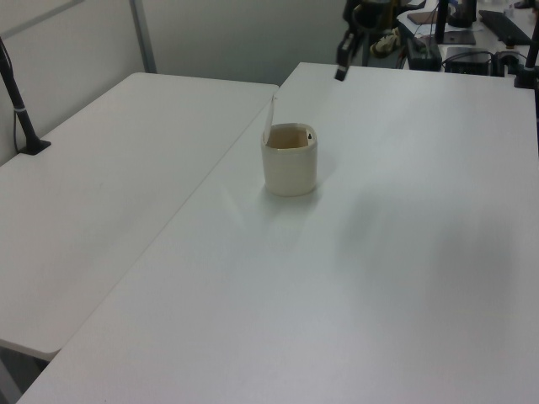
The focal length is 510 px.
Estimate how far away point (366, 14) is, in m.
0.982
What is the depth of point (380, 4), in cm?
99.7
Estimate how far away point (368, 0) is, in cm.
97.0
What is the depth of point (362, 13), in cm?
98.1
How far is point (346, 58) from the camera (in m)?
1.030
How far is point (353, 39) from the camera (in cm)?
101.0
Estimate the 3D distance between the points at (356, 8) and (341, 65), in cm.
12.8
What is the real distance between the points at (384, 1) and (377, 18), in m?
0.038
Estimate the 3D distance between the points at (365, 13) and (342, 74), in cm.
14.3
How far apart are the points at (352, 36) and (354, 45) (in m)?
0.025
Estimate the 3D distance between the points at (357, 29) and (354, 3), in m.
0.047
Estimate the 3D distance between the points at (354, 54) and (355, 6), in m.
0.101
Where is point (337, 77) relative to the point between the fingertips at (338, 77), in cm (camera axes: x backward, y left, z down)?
0.6, 0.4, 0.1
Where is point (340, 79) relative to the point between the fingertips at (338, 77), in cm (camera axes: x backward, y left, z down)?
0.7, -0.3, 0.5
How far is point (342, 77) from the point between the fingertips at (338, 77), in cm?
1.2
